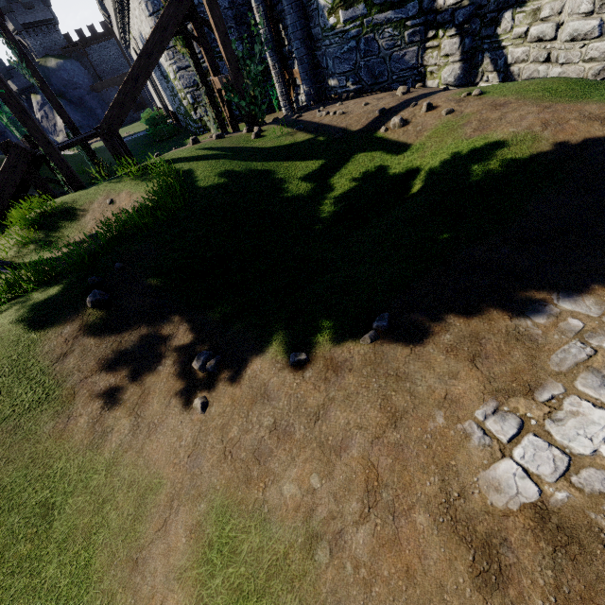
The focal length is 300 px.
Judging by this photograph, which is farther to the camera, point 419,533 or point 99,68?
point 99,68

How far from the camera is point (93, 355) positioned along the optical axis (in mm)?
4340

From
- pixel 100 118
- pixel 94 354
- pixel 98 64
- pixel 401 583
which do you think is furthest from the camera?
pixel 98 64

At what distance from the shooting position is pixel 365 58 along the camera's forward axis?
33.3ft

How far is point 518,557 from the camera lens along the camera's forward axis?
5.98ft

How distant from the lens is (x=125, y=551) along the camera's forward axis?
267 centimetres

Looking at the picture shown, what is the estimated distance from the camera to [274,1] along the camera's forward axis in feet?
39.9

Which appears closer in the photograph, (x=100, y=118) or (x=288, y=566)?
(x=288, y=566)

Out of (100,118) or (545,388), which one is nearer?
(545,388)

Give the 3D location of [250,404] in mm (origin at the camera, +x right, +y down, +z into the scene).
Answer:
(-547, 1079, 3211)

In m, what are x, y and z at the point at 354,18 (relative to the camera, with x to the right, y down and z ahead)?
(1.65, -8.96, 9.54)

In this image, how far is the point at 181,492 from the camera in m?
2.84

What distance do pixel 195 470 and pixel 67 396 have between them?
7.66 feet

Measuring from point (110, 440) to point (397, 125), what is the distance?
781cm

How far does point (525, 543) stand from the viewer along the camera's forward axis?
6.08ft

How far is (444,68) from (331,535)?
39.6ft

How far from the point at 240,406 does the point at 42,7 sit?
6818 centimetres

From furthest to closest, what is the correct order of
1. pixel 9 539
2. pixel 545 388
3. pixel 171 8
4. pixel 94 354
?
1. pixel 171 8
2. pixel 94 354
3. pixel 9 539
4. pixel 545 388

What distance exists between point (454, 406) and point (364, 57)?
11877 millimetres

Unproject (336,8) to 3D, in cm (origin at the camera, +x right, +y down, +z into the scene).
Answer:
(106, -930, 955)

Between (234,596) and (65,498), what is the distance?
87.9 inches

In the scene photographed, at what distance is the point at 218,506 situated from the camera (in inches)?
103

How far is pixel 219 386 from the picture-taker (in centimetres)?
358
